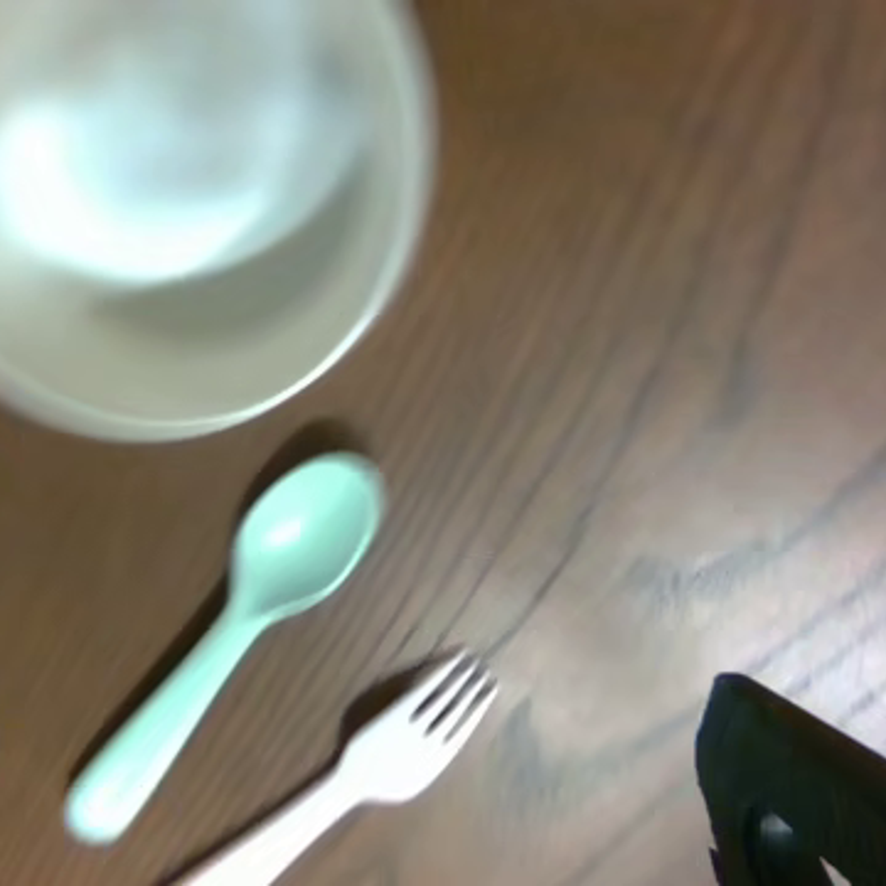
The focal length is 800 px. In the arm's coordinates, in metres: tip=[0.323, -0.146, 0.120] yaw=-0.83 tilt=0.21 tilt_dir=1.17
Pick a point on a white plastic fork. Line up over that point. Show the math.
White plastic fork: pixel (402, 749)
Where the gripper would land: (376, 451)
Offset right in the image: about 0.008 m
Offset up in the image: about -0.094 m
Image right, in the arm's axes = (cos(yaw), sin(yaw)) = (cos(-0.83), sin(-0.83)) = (0.675, -0.738)
Image up, in the arm's axes = (-sin(yaw), cos(yaw)) = (0.738, 0.675)
Move = offset right * image right + offset up * image up = 0.008 * (0.675, -0.738) + (-0.094) * (0.738, 0.675) = (-0.064, -0.069) m
New position = tip + move = (0.323, -0.146) + (-0.064, -0.069) = (0.259, -0.215) m
Length of the move = sqrt((-0.064)^2 + (-0.069)^2) = 0.094 m
Lined up before the move (within 0.02 m)? 0.094 >= 0.02, so no
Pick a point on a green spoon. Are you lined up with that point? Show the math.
Green spoon: pixel (303, 537)
Where the gripper would land: (376, 451)
Offset right in the image: about -0.020 m
Offset up in the image: about -0.024 m
Image right, in the arm's axes = (cos(yaw), sin(yaw)) = (cos(-0.83), sin(-0.83)) = (0.675, -0.738)
Image up, in the arm's axes = (-sin(yaw), cos(yaw)) = (0.738, 0.675)
Move = offset right * image right + offset up * image up = -0.020 * (0.675, -0.738) + (-0.024) * (0.738, 0.675) = (-0.031, -0.001) m
New position = tip + move = (0.323, -0.146) + (-0.031, -0.001) = (0.292, -0.147) m
Length of the move = sqrt((-0.031)^2 + (-0.001)^2) = 0.031 m
Lined up (within 0.02 m)? 0.031 >= 0.02, so no
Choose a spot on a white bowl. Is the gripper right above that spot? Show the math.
White bowl: pixel (156, 365)
Where the gripper would land: (376, 451)
Offset right in the image: about -0.056 m
Offset up in the image: about 0.027 m
Image right, in the arm's axes = (cos(yaw), sin(yaw)) = (cos(-0.83), sin(-0.83)) = (0.675, -0.738)
Image up, in the arm's axes = (-sin(yaw), cos(yaw)) = (0.738, 0.675)
Move = offset right * image right + offset up * image up = -0.056 * (0.675, -0.738) + 0.027 * (0.738, 0.675) = (-0.018, 0.060) m
New position = tip + move = (0.323, -0.146) + (-0.018, 0.060) = (0.305, -0.086) m
Length of the move = sqrt((-0.018)^2 + 0.060^2) = 0.063 m
Lined up (within 0.02 m)? 0.063 >= 0.02, so no
